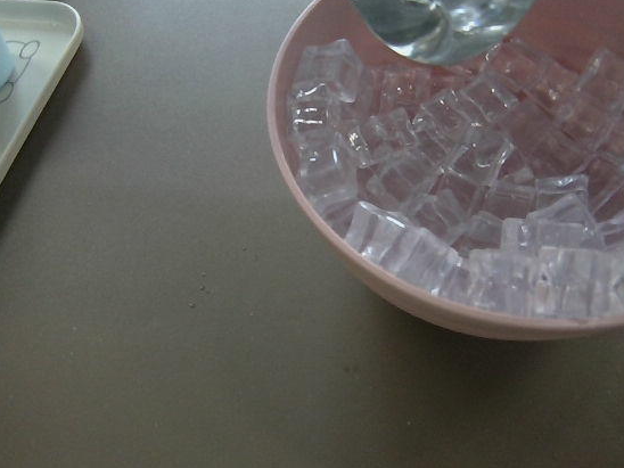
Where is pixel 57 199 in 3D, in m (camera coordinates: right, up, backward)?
(-0.149, 0.020, -0.314)

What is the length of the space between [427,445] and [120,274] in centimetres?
17.6

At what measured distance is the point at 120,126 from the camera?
0.338m

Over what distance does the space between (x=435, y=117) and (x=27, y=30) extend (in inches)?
12.37

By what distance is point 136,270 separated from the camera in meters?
0.285

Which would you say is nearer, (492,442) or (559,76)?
(492,442)

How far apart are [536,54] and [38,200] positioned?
28.5cm

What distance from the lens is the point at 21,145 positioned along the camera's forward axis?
332 millimetres

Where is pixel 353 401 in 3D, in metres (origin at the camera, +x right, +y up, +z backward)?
(0.019, -0.075, -0.239)

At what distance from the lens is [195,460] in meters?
0.234

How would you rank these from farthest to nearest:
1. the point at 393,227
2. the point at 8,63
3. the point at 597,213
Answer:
the point at 8,63 → the point at 597,213 → the point at 393,227

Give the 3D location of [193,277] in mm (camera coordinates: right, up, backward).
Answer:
(-62, -23, -279)

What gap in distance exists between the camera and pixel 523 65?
0.252 metres

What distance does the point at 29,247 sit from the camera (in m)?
0.300

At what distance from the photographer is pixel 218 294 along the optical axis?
0.894 ft

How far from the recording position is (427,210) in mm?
234

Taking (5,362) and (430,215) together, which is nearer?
(430,215)

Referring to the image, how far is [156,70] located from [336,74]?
17.9 centimetres

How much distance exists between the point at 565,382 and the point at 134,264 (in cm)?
22.0

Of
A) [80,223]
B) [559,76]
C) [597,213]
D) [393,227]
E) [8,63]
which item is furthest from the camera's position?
[8,63]

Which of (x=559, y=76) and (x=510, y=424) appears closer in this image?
(x=510, y=424)

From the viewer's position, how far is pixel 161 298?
0.902 ft

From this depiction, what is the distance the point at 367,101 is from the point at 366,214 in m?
0.066
